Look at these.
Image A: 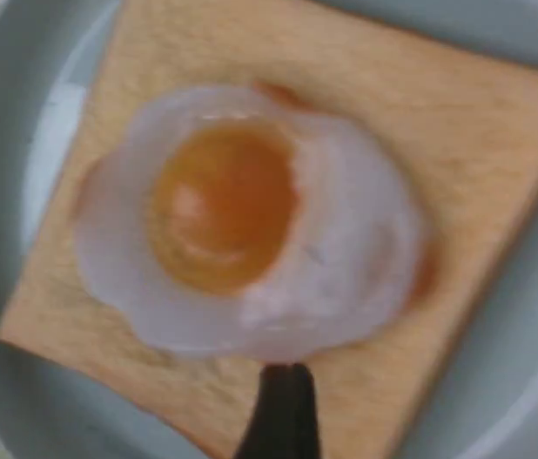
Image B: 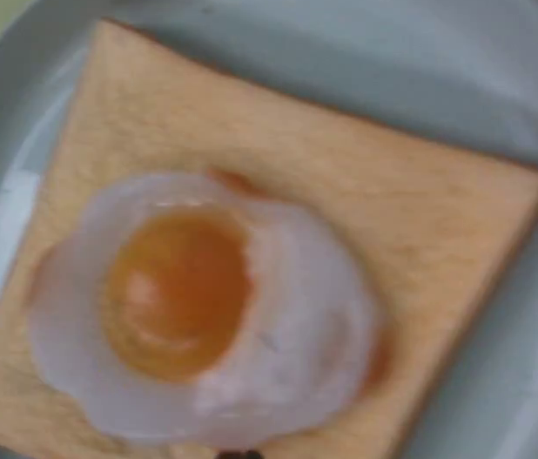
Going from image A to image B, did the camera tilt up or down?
Up.
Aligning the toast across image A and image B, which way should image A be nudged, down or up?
Down.
